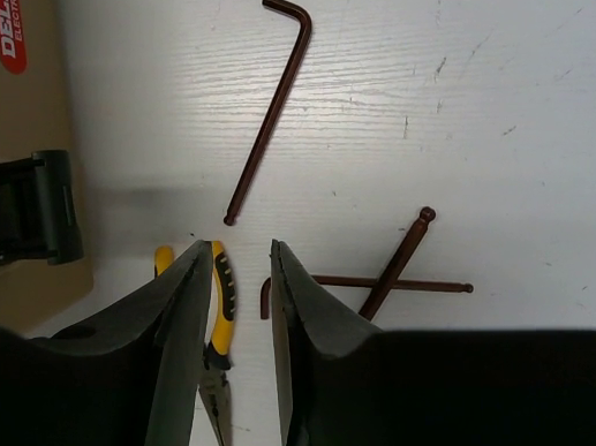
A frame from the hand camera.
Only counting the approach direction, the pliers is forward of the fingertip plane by 2.3 centimeters.
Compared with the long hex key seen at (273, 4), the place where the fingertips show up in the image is lower.
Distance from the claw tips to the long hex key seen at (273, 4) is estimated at 21.9 centimeters.
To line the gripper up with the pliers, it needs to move 2.7 centimeters left.
